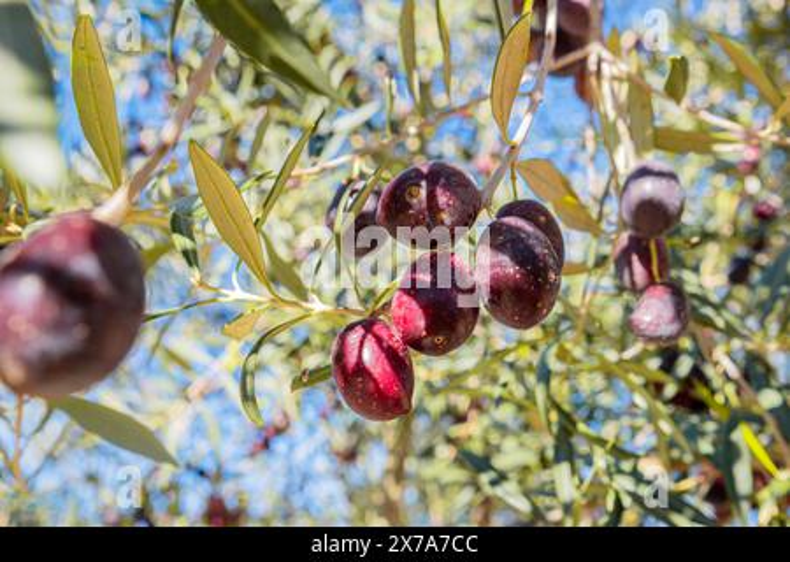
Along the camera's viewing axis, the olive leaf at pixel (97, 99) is 312 mm out.
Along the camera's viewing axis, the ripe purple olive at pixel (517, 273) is 328 mm out.
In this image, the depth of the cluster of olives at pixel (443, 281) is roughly 337 mm.
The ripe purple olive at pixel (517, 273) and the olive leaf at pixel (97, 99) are 100 mm apart.
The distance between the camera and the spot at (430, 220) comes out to 336 mm.
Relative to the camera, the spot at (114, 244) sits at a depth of 250 mm.
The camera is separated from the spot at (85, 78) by 310 mm.
